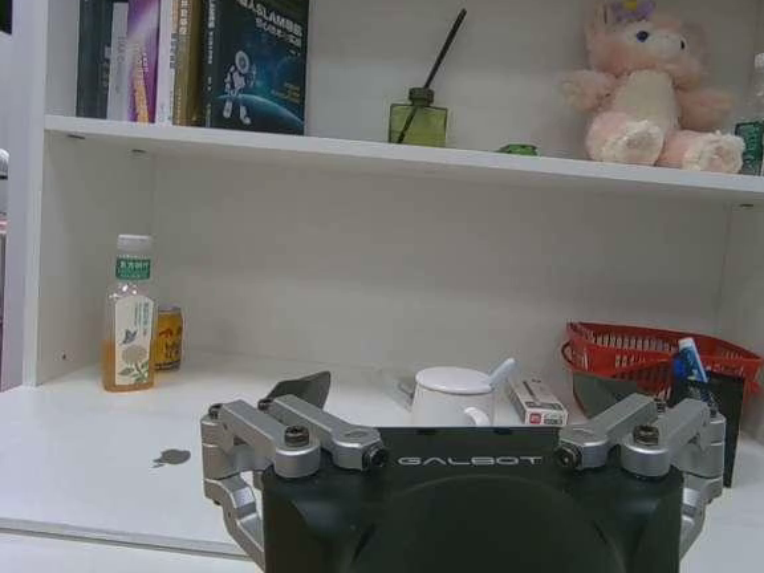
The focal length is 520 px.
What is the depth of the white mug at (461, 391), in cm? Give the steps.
Actual span ≈ 8.4 cm
Opposite edges: (414, 391), (498, 391)
Span in pixels = 498 − 414 = 84 px
Depth = focal length × actual span ÷ span in pixels = 520 × 8.4 ÷ 84 = 52.0 cm
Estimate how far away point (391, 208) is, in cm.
84.7
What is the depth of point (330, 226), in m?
0.855
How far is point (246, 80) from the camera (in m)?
0.712
